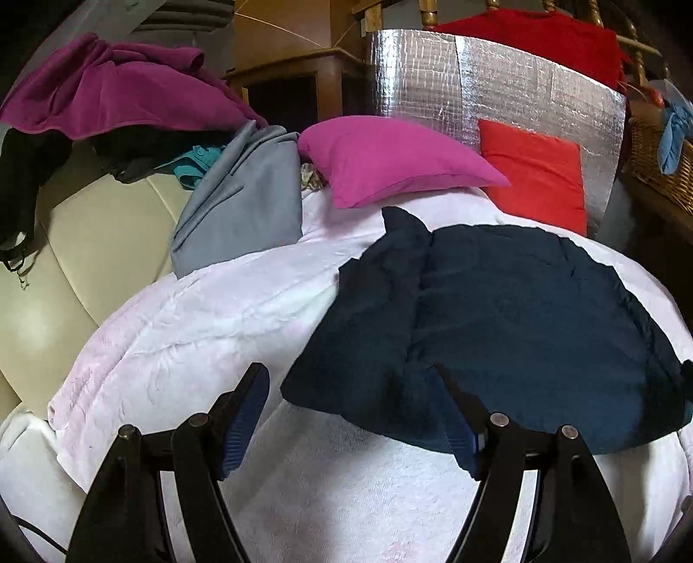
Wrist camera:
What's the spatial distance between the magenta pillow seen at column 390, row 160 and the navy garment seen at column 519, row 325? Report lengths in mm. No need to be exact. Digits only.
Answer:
335
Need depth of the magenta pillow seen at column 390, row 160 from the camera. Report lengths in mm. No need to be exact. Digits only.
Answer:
406
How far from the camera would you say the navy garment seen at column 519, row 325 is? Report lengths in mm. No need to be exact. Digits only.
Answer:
204
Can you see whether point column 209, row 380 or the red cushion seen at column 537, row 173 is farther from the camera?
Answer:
red cushion seen at column 537, row 173
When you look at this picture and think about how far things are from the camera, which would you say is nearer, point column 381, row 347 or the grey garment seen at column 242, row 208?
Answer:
point column 381, row 347
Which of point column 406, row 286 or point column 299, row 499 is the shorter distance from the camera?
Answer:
point column 299, row 499
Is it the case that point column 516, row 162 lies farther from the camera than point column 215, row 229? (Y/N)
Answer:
Y.
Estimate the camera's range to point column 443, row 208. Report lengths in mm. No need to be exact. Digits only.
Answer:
488
